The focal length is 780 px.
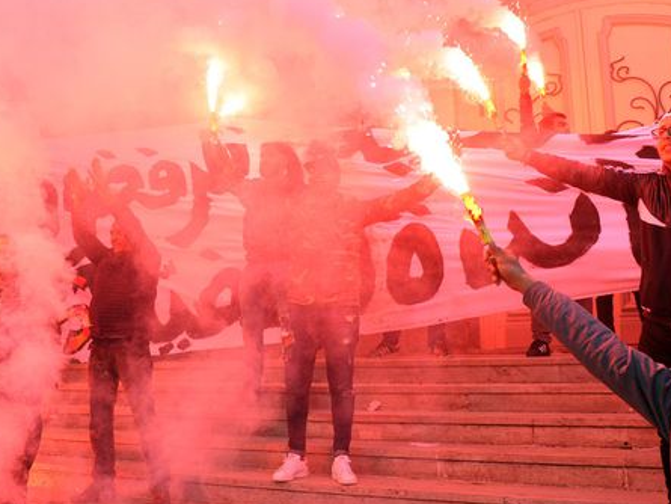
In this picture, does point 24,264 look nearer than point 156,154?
Yes

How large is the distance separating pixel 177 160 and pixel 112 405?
9.22 feet

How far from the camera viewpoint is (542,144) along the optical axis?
6528 millimetres

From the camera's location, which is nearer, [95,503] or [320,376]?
[95,503]

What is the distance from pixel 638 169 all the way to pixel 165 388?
14.1 feet

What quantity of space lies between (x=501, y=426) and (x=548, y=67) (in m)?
6.69

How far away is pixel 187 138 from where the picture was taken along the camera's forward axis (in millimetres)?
7254

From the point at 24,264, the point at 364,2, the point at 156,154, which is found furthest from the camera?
the point at 156,154

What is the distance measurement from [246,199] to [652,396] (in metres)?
4.06

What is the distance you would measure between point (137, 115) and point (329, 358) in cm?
365

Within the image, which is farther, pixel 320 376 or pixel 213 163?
pixel 320 376

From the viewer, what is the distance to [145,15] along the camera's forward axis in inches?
222

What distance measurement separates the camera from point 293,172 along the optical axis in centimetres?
556

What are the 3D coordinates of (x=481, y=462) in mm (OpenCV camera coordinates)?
(871, 1261, 4789)

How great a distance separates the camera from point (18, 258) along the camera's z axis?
483 cm

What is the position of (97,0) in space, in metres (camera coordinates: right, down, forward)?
(-1.71, -1.81, 5.46)

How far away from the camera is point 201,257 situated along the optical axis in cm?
693

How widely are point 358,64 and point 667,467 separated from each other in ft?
9.85

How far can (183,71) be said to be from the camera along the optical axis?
652 cm

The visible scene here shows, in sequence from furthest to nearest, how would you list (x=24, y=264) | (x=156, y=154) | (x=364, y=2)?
(x=156, y=154), (x=364, y=2), (x=24, y=264)

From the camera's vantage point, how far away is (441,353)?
715cm

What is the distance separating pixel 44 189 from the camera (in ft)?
22.6

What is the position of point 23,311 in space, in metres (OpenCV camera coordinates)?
(-1.94, 0.37, 4.71)
